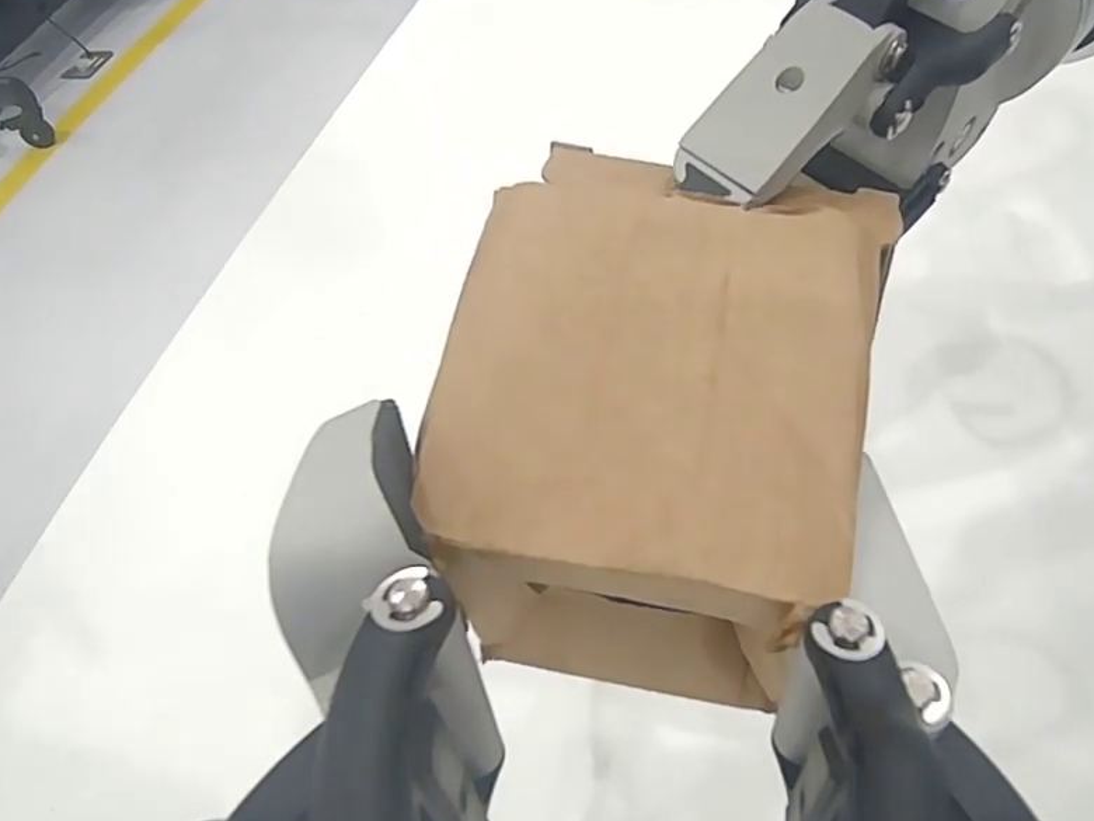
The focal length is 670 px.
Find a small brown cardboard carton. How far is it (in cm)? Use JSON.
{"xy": [645, 423], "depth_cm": 10.8}
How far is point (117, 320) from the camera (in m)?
1.285
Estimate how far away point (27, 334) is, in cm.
129.1
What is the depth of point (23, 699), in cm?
30.2
